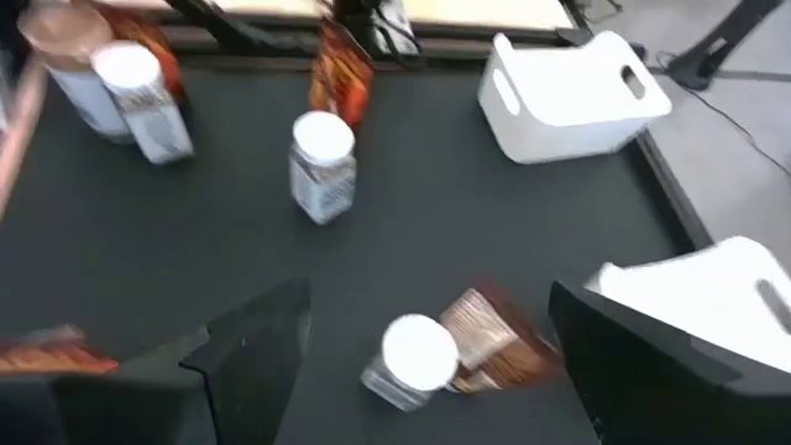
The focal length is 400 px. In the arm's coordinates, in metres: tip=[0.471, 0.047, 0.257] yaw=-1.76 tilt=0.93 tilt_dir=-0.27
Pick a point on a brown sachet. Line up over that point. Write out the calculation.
Brown sachet: at (509, 359)
Going straight down, the gripper lands at: (374, 415)
Error right in the picture ~ 0.090 m
Error up in the picture ~ 0.028 m
Picture right, in the arm's axes = (cos(yaw), sin(yaw)) = (cos(-1.76), sin(-1.76)) = (-0.188, -0.982)
Picture up, in the arm's axes = (-sin(yaw), cos(yaw)) = (0.982, -0.188)
Move = error right * picture right + error up * picture up = 0.090 * (-0.188, -0.982) + 0.028 * (0.982, -0.188) = (0.011, -0.094) m
Target = tip + move = (0.471, 0.047) + (0.011, -0.094) = (0.482, -0.047) m
Distance to move = sqrt(0.011**2 + (-0.094)**2) = 0.095 m
Lined up to begin with (within 0.02 m)? 0.095 >= 0.02, so no
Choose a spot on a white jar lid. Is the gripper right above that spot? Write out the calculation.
White jar lid: at (125, 63)
Going straight down, the gripper lands at: (374, 415)
Error right in the picture ~ -0.223 m
Error up in the picture ~ 0.243 m
Picture right, in the arm's axes = (cos(yaw), sin(yaw)) = (cos(-1.76), sin(-1.76)) = (-0.188, -0.982)
Picture up, in the arm's axes = (-sin(yaw), cos(yaw)) = (0.982, -0.188)
Move = error right * picture right + error up * picture up = -0.223 * (-0.188, -0.982) + 0.243 * (0.982, -0.188) = (0.281, 0.173) m
Target = tip + move = (0.471, 0.047) + (0.281, 0.173) = (0.752, 0.220) m
Distance to move = sqrt(0.281**2 + 0.173**2) = 0.330 m
Lined up (within 0.02 m)? 0.330 >= 0.02, so no
